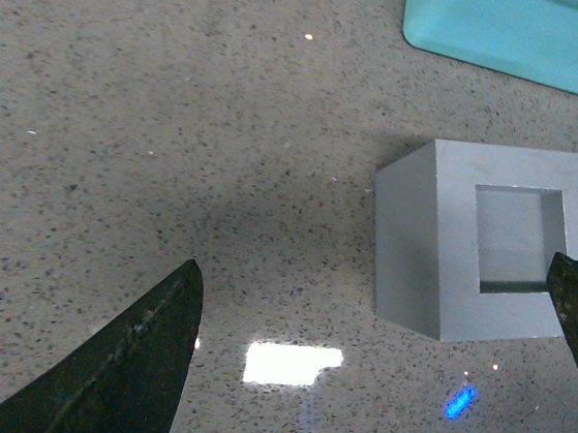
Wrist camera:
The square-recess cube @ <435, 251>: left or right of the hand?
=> right
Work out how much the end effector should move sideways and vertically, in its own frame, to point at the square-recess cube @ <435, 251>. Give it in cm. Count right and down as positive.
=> [3.7, 4.6]
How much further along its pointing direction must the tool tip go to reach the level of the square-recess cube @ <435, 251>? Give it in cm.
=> 6.7
